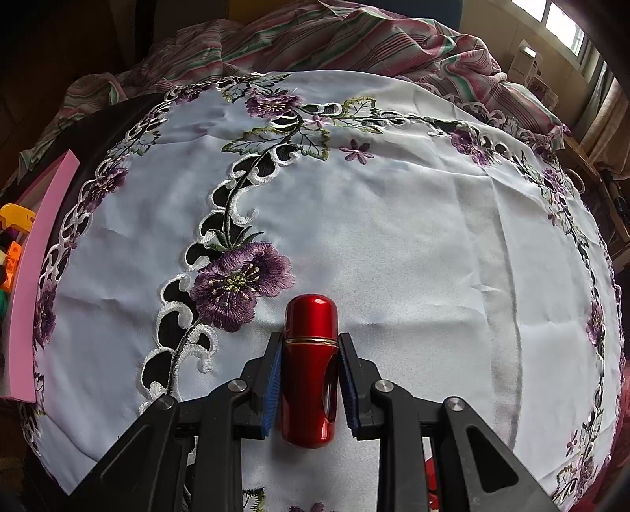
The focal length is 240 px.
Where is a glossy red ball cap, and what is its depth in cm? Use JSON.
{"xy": [311, 315], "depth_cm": 11.0}
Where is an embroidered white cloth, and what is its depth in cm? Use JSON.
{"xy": [460, 256], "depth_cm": 15.1}
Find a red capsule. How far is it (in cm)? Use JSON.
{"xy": [311, 347], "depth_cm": 10.3}
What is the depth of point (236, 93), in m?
0.23
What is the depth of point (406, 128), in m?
0.21
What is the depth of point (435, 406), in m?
0.07
